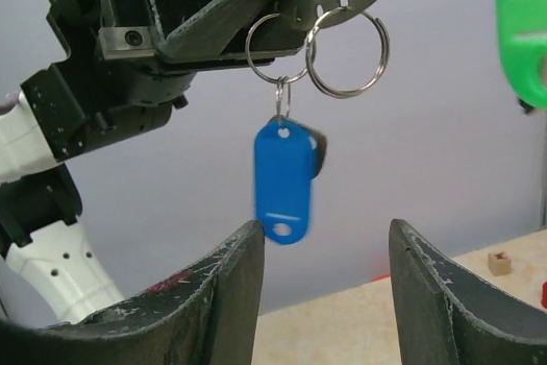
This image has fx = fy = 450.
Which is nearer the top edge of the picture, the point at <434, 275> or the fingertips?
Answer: the fingertips
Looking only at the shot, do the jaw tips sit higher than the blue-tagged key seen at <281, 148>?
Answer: no
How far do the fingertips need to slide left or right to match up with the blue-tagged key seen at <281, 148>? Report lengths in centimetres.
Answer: 1.5 centimetres to the left
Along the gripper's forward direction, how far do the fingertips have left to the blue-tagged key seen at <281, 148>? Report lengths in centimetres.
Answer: 2.0 centimetres
